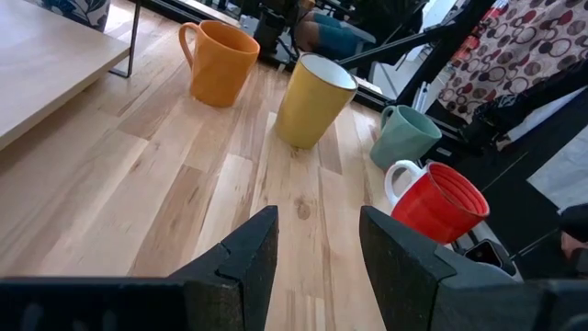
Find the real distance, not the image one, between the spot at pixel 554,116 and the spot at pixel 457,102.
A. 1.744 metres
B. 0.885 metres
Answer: B.
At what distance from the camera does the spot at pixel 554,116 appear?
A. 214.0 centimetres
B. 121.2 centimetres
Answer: A.
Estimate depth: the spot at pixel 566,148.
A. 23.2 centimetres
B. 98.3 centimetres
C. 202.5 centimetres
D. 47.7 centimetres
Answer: C.
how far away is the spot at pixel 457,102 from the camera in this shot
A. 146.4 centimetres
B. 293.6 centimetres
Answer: B.
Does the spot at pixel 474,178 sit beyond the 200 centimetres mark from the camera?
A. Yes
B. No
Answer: A.
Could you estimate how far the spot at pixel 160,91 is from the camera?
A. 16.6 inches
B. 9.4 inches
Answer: A.
